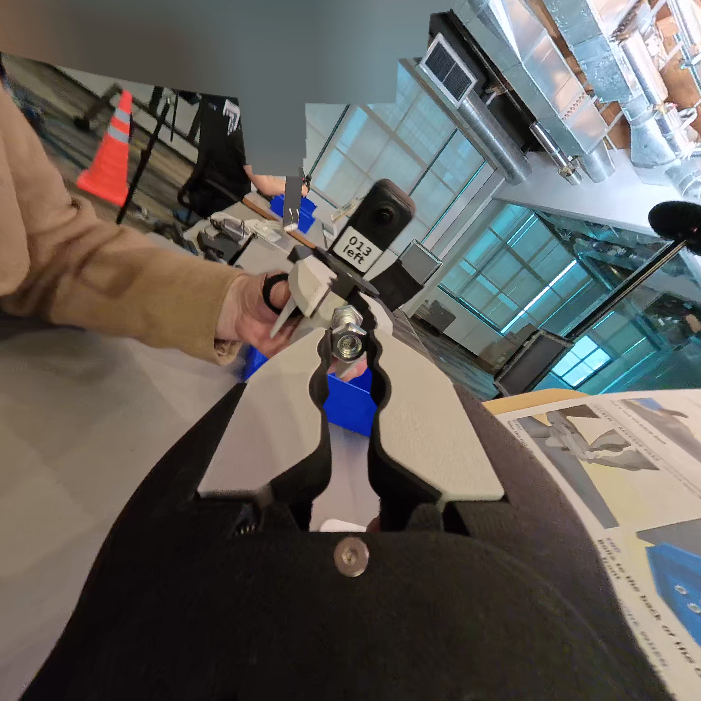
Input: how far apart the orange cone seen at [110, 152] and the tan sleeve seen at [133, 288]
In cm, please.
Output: approx. 268.6 cm
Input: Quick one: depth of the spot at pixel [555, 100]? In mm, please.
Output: approx. 2732 mm
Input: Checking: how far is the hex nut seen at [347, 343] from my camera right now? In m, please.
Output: approx. 0.138 m
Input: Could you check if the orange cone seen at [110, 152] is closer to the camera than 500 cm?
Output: yes
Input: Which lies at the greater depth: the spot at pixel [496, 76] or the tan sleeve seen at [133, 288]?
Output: the spot at pixel [496, 76]
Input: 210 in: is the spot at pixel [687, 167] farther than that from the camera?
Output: no
